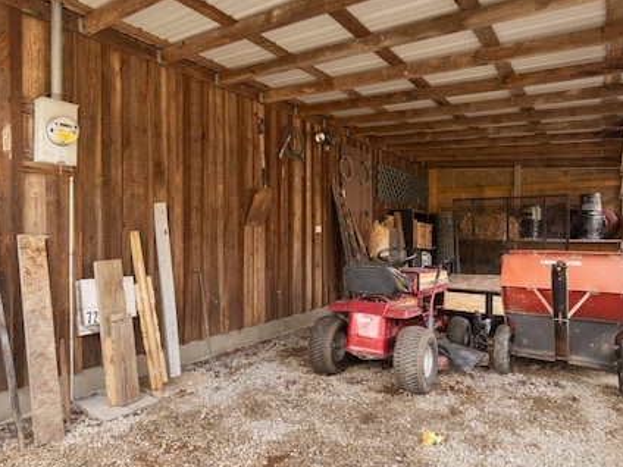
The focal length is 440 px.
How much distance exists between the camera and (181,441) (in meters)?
2.62

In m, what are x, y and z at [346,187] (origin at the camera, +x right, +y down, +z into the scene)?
(0.51, -0.71, 6.88)

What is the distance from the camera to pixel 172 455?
8.01ft

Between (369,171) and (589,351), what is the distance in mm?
4415

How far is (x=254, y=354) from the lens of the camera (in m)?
4.58

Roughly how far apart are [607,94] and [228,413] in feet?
15.8

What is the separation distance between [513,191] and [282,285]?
20.3 ft

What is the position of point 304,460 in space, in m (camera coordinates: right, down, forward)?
(-0.04, 1.27, 2.44)

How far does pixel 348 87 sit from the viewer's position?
15.1 feet

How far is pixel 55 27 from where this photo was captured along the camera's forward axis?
117 inches

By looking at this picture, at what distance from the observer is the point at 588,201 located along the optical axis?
8.07 meters

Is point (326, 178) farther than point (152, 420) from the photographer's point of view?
Yes

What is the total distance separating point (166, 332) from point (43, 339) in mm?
1168

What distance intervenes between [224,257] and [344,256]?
2.61 metres

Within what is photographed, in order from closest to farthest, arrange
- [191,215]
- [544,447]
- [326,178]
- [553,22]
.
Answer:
[544,447] < [553,22] < [191,215] < [326,178]

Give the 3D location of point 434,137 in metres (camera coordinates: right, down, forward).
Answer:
(1.92, -1.53, 7.21)

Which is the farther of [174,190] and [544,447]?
[174,190]

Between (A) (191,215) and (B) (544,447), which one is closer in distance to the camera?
(B) (544,447)

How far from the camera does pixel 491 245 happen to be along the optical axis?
9.60 m

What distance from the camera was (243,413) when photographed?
10.0 feet

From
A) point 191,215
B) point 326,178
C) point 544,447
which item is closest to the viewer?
point 544,447

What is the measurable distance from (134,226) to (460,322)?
330 cm

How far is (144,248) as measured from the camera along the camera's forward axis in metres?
3.73
